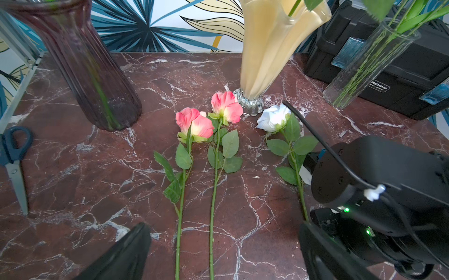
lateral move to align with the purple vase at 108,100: 207 millimetres to the left
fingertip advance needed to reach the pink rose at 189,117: 239 millimetres
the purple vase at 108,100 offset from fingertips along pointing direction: 218 millimetres
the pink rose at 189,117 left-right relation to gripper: left
